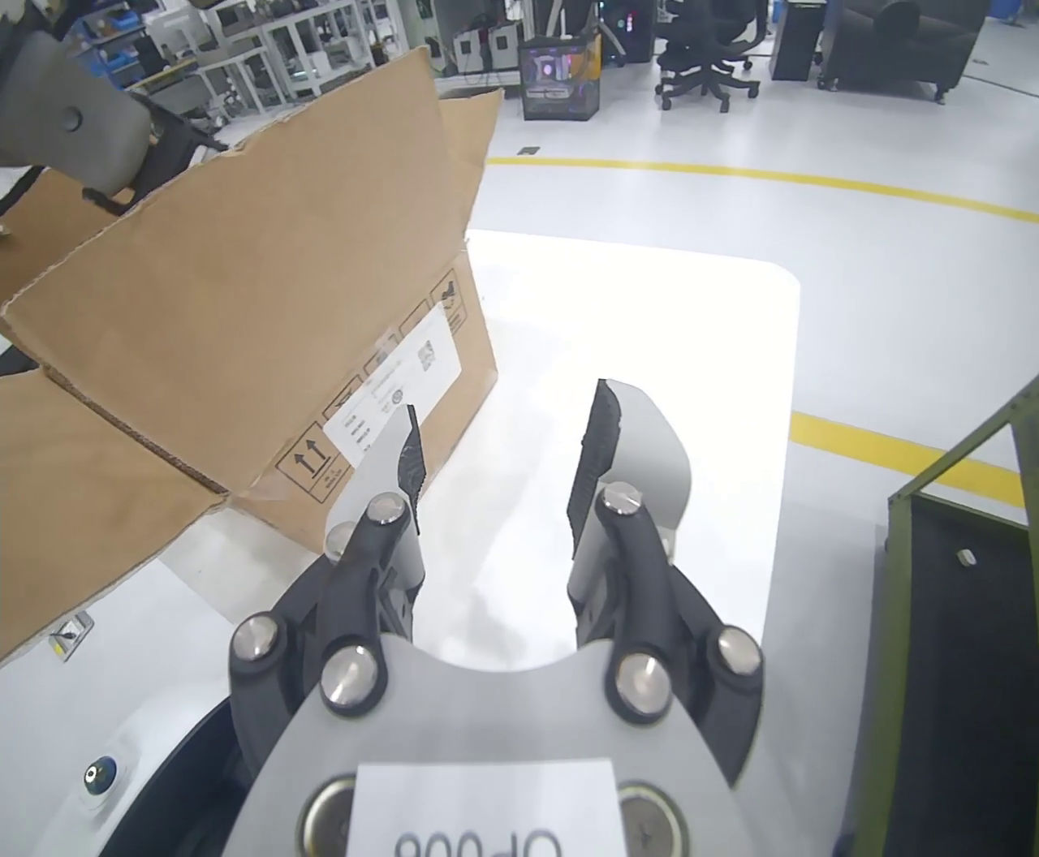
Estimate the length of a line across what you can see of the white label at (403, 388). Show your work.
Actual size ≈ 12.2 cm
Edge pixels: (343, 455), (452, 336)
Size in pixels = sqrt((452 - 343)^2 + (455 - 336)^2) = 161 px
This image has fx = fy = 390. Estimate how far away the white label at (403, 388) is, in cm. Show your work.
Distance = focal length * actual size / size in pixels = 390 * 12.2 / 161 = 29.6 cm
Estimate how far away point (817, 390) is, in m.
1.037
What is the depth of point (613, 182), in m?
1.917
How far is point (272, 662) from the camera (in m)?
0.062
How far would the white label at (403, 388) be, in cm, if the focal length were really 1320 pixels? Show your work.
Distance = focal length * actual size / size in pixels = 1320 * 12.2 / 161 = 100.0 cm
